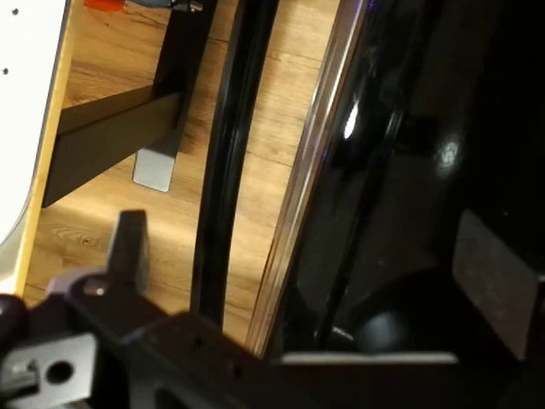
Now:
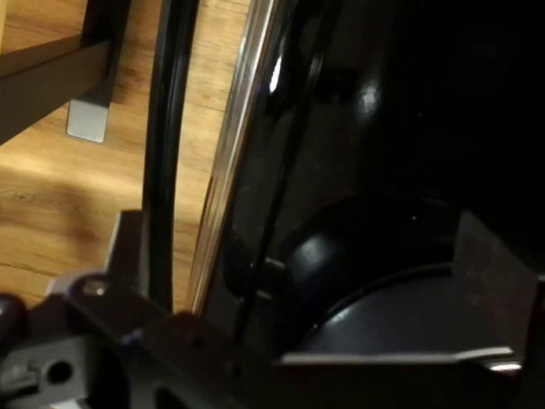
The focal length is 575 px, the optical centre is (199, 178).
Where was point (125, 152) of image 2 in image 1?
[190, 202]
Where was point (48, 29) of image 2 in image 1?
[121, 78]
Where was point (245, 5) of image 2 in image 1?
[318, 60]
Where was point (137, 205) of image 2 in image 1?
[193, 251]
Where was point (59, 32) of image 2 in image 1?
[131, 81]
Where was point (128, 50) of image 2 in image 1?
[198, 101]
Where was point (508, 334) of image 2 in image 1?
on the gripper
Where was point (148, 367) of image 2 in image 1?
on the gripper
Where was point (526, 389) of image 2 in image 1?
on the gripper
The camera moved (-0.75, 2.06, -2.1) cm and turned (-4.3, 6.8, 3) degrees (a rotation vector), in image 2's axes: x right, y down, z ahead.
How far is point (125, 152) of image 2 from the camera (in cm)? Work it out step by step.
In image 1: (190, 202)
Lens distortion: small
With the camera's turn undone = (190, 202) rotated by (4.3, -6.8, -3) degrees = (121, 161)
Parallax in y = 161 - 152 = 9 px, too small to triangulate
Estimated depth ≈ 123.7 cm
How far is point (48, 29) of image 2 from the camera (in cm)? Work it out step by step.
In image 1: (121, 78)
Lens distortion: small
With the camera's turn undone = (121, 78) rotated by (4.3, -6.8, -3) degrees = (42, 36)
Parallax in y = 36 - 29 = 7 px, too small to triangulate
Estimated depth ≈ 118.6 cm
